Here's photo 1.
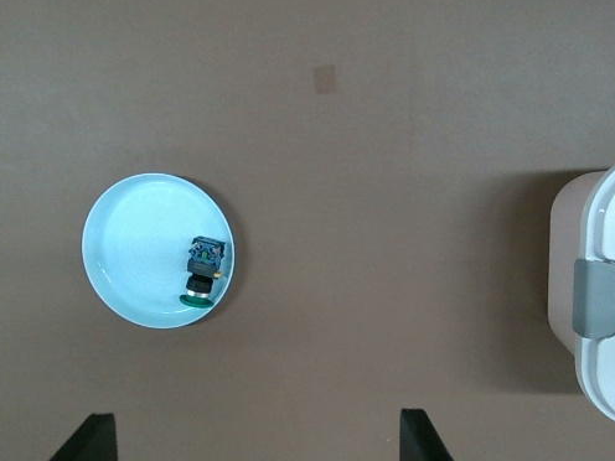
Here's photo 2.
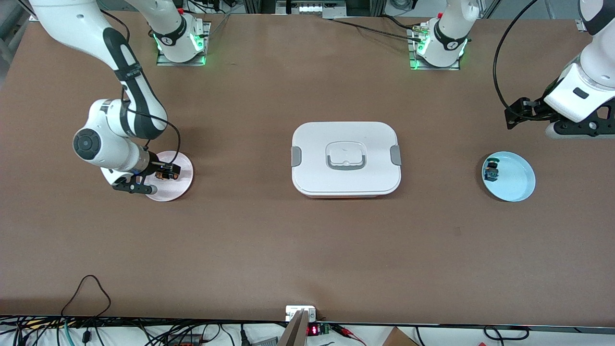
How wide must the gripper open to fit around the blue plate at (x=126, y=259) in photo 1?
7.2in
